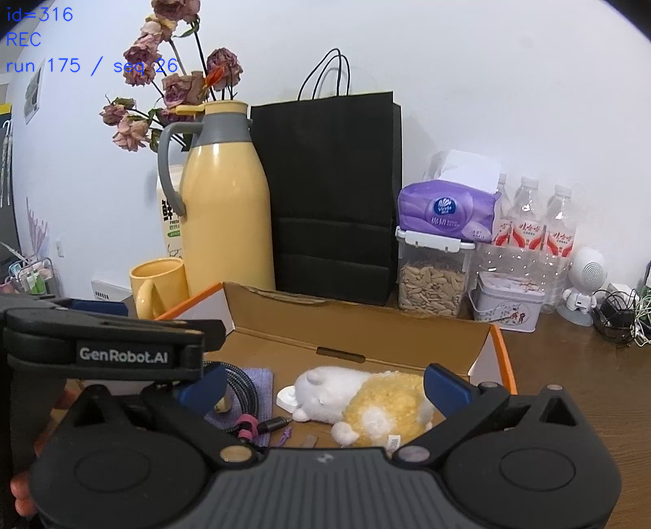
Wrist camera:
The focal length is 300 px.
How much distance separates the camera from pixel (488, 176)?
376 millimetres
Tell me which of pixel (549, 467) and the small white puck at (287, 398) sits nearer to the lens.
pixel (549, 467)
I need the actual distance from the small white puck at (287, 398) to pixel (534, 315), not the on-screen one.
371 millimetres
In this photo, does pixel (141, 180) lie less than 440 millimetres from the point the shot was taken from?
no
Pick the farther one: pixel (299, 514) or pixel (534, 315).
pixel (534, 315)
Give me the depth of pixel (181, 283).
427 millimetres
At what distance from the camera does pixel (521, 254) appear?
426 millimetres
